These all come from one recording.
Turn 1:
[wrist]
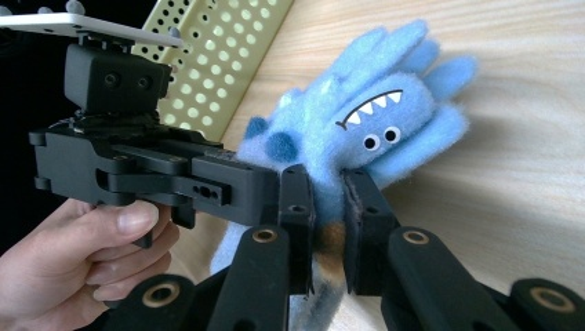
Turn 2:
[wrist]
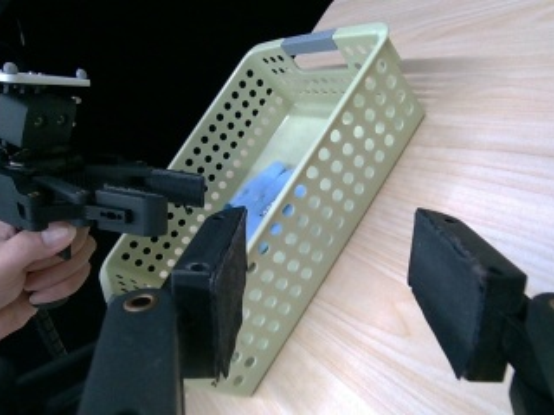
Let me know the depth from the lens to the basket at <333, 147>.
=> 0.256 metres
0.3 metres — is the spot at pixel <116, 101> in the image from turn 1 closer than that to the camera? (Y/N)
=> Y
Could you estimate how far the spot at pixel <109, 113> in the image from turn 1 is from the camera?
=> 0.169 metres
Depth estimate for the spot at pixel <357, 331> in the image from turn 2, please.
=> 0.250 metres
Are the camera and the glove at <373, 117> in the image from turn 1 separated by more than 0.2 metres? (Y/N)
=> N
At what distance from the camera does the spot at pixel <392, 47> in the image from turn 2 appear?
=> 0.259 metres
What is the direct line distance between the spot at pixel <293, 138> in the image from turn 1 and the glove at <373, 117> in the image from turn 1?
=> 0.029 metres
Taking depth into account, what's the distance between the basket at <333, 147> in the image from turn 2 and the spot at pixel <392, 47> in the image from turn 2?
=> 0.083 metres
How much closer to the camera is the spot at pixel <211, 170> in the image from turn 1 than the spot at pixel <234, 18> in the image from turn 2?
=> 0.805 metres
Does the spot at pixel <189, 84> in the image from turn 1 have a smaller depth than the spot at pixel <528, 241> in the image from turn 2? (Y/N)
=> N
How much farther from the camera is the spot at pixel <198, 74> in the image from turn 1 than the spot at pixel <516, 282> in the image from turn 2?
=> 0.200 metres
